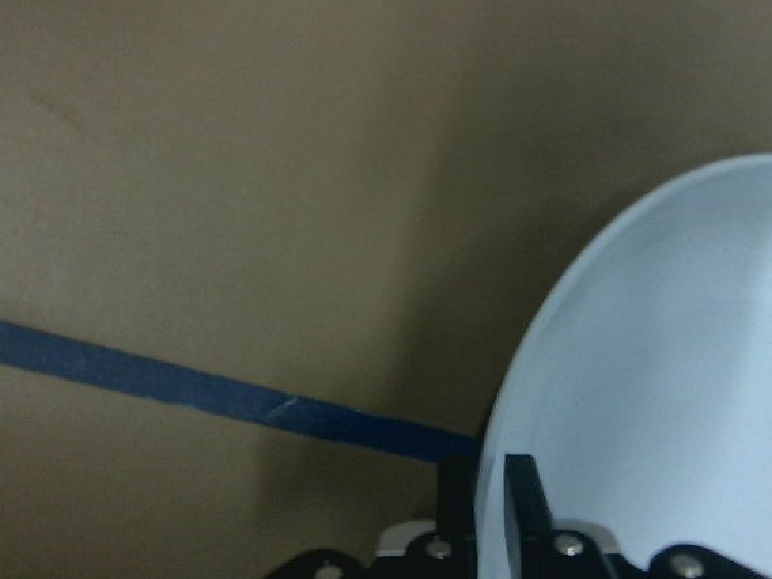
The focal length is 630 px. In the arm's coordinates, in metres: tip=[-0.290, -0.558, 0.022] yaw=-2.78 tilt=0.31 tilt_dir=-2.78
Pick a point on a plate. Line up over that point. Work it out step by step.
Plate: pixel (684, 394)
Where the gripper would land: (453, 453)
Gap right in the picture ≈ 0.080 m
Gap up in the picture ≈ 0.009 m
Picture right, in the arm's axes = (cos(yaw), sin(yaw)) = (cos(-2.78), sin(-2.78)) = (-0.935, -0.354)
Picture up, in the arm's axes = (-sin(yaw), cos(yaw)) = (0.354, -0.935)
Move = gap right × picture right + gap up × picture up = 0.080 × (-0.935, -0.354) + 0.009 × (0.354, -0.935) = (-0.072, -0.037) m
Target = tip + move = (-0.290, -0.558) + (-0.072, -0.037) = (-0.362, -0.595) m
Distance to move = √((-0.072)² + (-0.037)²) = 0.081 m
Lined up to begin with (within 0.02 m)? 0.081 ≥ 0.02, so no
